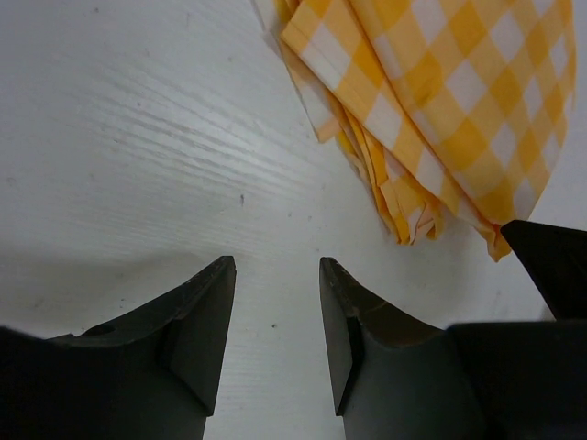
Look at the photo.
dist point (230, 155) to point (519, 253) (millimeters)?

187

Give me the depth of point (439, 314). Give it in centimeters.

29.8

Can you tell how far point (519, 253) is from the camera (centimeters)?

22.4

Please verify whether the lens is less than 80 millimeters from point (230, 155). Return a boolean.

False

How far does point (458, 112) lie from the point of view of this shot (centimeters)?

22.1

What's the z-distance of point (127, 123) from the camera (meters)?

0.141

